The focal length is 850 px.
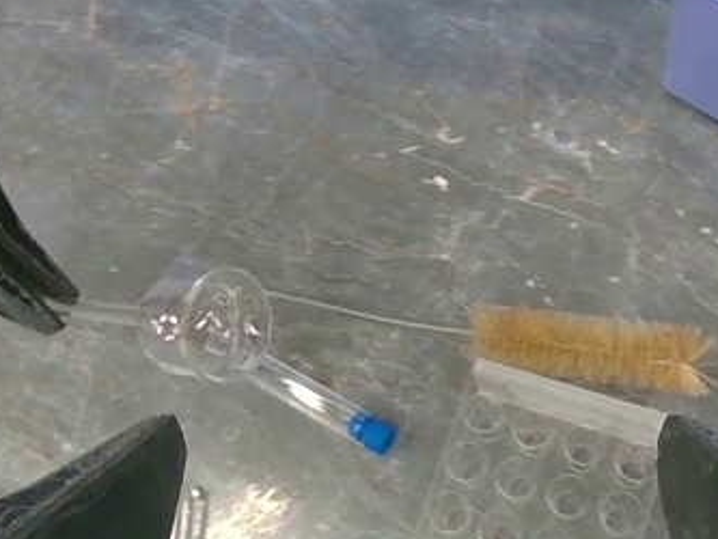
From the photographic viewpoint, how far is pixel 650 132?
371mm

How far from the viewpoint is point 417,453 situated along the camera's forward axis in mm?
334

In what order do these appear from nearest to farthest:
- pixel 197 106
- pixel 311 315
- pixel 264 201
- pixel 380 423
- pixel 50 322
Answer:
pixel 50 322 → pixel 380 423 → pixel 311 315 → pixel 264 201 → pixel 197 106

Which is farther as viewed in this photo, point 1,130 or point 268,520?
point 1,130

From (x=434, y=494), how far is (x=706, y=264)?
147 millimetres

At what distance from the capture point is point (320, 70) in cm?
42.2

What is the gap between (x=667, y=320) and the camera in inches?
13.19

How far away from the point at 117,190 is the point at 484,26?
0.634ft

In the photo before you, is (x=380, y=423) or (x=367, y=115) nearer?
(x=380, y=423)

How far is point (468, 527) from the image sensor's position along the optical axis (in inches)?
12.42

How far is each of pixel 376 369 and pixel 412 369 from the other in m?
0.02

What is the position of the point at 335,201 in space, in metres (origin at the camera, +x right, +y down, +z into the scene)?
(-0.010, -0.030, 0.390)

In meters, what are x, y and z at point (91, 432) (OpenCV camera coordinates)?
(-0.114, 0.070, 0.369)

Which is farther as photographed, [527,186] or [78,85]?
[78,85]

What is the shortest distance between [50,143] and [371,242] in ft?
0.58

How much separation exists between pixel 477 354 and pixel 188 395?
0.12 metres

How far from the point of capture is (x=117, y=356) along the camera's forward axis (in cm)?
38.1

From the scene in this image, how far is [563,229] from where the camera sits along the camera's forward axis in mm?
361

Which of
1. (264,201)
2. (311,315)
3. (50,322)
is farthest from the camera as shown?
(264,201)

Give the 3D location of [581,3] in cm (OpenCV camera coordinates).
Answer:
(10.8, -12.8, 40.7)

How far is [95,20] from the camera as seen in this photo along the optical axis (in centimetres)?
46.5

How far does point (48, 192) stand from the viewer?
1.396ft

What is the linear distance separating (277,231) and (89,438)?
0.12 metres
